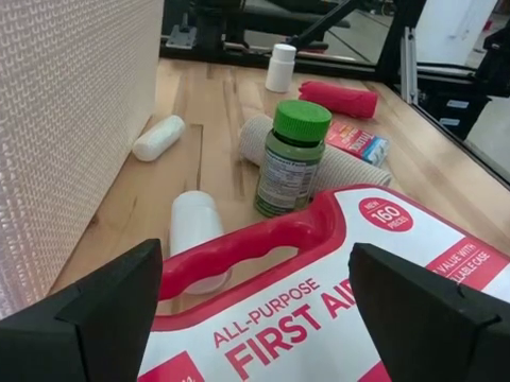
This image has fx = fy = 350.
Query: I need to know whether the green-capped bottle is less than 0.5 m from the hand's fingertips. (yes/no)
Result: yes
